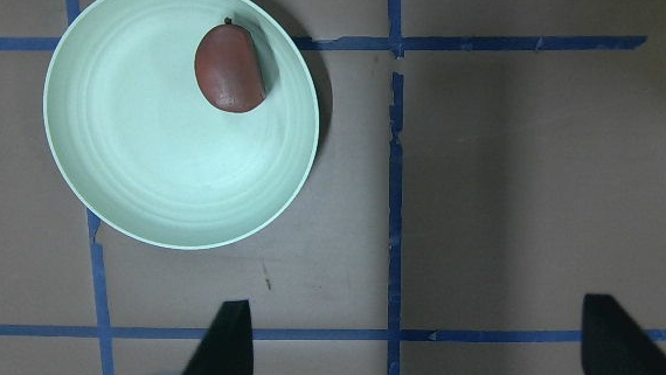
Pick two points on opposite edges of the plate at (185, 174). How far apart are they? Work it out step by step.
True size: about 19.7 cm
Edges: (43, 113), (317, 113)
Size in pixels = 317 - 43 = 274 px
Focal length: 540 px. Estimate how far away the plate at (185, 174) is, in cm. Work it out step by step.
Distance from the camera = focal length * true size / size in pixels = 540 * 19.7 / 274 = 38.8 cm
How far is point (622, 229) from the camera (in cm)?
43.0
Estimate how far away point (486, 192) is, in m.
0.426
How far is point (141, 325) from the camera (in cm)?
45.2
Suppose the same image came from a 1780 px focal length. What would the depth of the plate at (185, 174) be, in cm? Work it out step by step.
Distance from the camera = focal length * true size / size in pixels = 1780 * 19.7 / 274 = 128.0 cm
